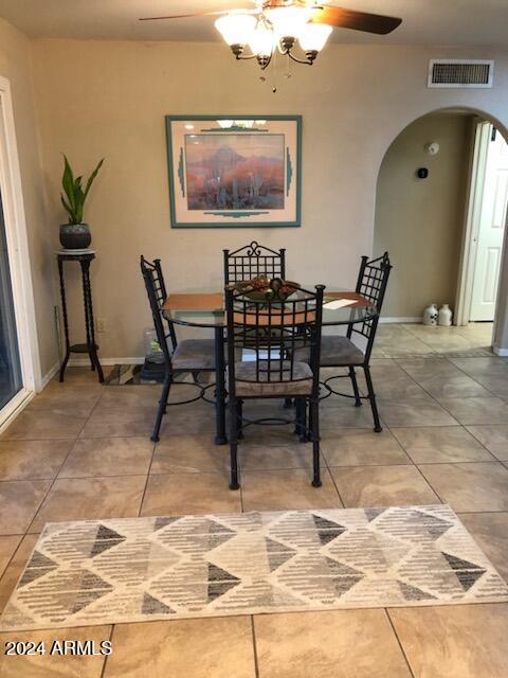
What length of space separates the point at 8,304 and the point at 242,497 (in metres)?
2.12

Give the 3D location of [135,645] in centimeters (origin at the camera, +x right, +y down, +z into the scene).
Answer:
(-37, 96, 167)

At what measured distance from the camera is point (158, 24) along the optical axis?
136 inches

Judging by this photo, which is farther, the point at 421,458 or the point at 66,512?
the point at 421,458

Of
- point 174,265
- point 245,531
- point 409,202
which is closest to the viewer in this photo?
point 245,531

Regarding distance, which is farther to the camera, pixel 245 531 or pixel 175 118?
pixel 175 118

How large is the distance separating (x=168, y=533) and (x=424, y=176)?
457cm

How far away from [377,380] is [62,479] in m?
2.34

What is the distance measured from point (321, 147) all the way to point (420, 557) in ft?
10.1

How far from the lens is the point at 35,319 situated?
12.3 feet

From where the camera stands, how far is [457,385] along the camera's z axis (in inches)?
153

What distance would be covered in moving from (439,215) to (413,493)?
3.85m

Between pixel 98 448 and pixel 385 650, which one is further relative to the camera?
pixel 98 448

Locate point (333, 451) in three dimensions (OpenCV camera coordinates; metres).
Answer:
(0.43, 0.61, 2.90)

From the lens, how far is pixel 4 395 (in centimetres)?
347

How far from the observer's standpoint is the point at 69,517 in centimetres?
231

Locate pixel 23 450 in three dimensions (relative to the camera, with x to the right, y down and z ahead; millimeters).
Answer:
(-1256, 609, 2918)

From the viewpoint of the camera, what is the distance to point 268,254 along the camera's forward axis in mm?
4254

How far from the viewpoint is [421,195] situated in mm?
5504

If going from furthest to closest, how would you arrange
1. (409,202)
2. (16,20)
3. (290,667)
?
(409,202), (16,20), (290,667)

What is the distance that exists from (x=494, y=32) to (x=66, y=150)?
311 cm

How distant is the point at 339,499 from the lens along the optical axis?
96.2 inches

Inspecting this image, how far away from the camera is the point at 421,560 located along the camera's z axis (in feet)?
6.66
